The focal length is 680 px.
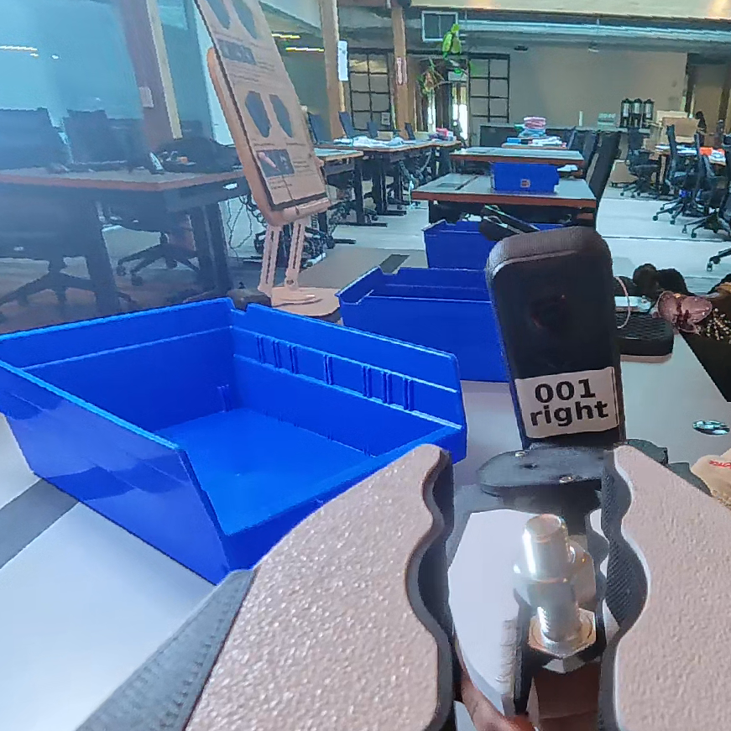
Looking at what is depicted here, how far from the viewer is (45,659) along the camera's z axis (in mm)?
378

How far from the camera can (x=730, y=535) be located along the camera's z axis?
0.291ft

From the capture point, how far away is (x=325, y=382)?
0.613m

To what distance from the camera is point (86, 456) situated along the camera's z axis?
1.601ft

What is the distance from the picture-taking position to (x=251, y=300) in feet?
3.527

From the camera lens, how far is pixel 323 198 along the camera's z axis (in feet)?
4.470

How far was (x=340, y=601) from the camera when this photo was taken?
3.46 inches

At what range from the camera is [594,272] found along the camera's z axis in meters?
0.237

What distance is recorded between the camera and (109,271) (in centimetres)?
368.7
